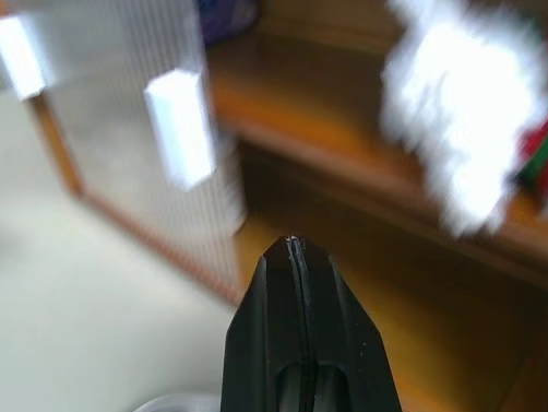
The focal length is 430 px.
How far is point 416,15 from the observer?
0.16m

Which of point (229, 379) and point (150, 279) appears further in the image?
point (150, 279)

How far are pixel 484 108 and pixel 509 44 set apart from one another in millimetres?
25

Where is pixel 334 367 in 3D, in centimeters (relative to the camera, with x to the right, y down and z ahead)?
(1.0, 2.6, 6.9)

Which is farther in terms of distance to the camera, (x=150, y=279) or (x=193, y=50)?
(x=150, y=279)

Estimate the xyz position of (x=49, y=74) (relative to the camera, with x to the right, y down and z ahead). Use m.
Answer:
(-0.174, -0.102, 0.335)

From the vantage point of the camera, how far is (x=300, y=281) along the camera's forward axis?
85mm

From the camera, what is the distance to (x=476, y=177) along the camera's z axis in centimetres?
15.1

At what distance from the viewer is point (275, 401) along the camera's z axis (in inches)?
2.55

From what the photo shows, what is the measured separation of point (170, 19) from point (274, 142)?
0.260 feet

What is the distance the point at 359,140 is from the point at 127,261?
261 millimetres

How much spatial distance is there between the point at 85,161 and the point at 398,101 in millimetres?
292

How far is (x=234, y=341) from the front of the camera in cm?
7.6

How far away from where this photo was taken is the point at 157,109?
0.23m

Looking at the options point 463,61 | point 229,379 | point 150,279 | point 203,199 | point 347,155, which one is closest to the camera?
point 229,379

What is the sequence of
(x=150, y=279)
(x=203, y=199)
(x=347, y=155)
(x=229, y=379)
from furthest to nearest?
(x=150, y=279)
(x=203, y=199)
(x=347, y=155)
(x=229, y=379)

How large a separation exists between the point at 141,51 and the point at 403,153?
0.500 ft

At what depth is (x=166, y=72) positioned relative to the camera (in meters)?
0.23

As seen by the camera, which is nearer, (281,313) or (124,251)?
(281,313)

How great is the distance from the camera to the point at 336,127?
216 mm

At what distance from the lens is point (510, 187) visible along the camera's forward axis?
160 mm

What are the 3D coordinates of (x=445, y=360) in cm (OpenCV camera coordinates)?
(10.2, 9.1, 25.7)
